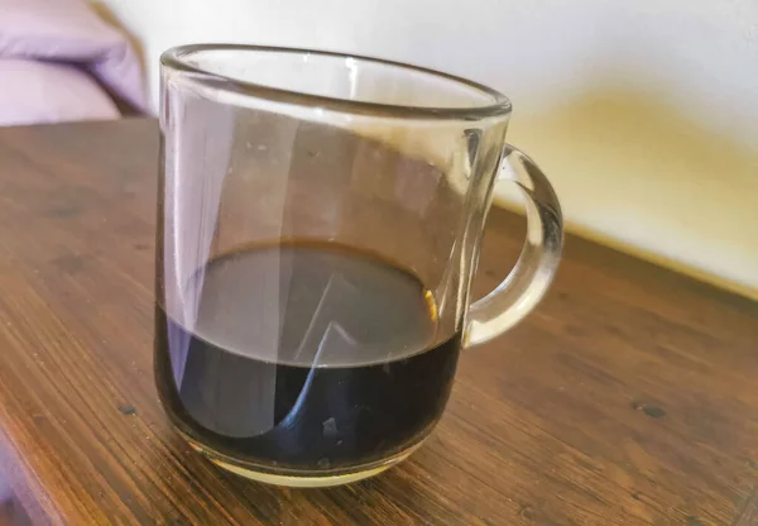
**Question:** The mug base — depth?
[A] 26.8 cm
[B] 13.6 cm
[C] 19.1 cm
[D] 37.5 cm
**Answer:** A

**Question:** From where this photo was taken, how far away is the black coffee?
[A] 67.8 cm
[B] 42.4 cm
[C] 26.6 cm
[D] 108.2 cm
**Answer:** C

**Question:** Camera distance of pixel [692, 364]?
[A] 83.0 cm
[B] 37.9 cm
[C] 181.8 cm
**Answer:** B

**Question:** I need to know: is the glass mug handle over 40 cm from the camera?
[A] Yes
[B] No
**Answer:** B

